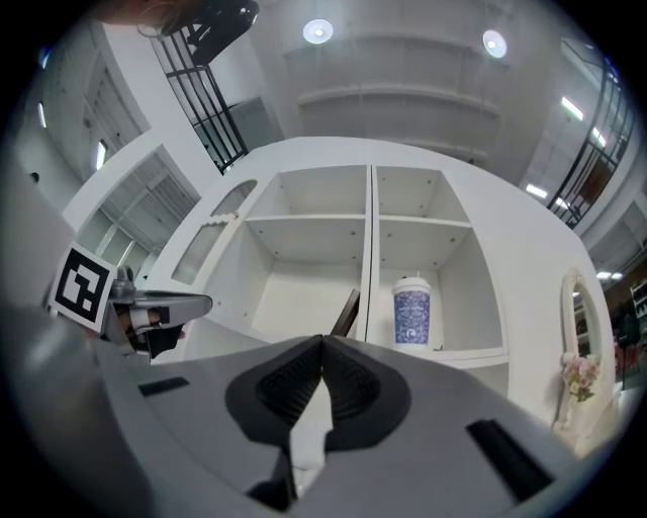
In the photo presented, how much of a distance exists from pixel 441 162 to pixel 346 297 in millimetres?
1402

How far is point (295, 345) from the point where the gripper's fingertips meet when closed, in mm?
21

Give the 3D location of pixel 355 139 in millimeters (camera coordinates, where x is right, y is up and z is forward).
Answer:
(356, 1411, 1517)

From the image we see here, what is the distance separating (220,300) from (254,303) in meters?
0.16

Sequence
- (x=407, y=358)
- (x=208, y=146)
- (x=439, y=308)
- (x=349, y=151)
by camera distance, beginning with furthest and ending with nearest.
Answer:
(x=208, y=146) → (x=349, y=151) → (x=439, y=308) → (x=407, y=358)

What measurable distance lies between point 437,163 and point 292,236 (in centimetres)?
135.1

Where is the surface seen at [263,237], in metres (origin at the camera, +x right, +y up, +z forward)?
(-0.227, 0.077, 0.532)

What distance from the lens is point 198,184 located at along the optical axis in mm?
1365

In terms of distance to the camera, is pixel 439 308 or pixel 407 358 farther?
pixel 439 308

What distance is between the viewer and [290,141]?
1.97 meters

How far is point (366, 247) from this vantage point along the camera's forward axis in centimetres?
32.6

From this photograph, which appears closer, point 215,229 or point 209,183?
point 215,229

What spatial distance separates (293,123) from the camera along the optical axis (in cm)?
296.1

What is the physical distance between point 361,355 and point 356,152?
5.241 ft

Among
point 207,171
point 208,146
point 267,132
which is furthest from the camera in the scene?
point 267,132

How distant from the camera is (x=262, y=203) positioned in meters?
0.55

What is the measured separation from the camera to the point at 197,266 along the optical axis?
39.5cm

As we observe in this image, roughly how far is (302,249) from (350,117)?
3.92 m

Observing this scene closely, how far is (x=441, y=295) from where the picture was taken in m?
0.45

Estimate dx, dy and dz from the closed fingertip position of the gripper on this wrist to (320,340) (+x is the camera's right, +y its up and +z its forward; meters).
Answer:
(0.004, -0.007, -0.003)

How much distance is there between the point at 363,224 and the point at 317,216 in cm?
12.5

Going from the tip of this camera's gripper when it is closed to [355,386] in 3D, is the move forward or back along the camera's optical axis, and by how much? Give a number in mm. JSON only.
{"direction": "back", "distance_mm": 36}

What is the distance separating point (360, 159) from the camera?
1136mm

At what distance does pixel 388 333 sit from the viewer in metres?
0.43

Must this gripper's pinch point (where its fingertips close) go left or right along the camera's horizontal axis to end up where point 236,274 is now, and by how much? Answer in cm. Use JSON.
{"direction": "left", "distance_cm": 27.9}

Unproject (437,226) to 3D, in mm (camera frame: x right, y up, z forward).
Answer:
(286, 82, 334)

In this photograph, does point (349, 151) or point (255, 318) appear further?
point (349, 151)
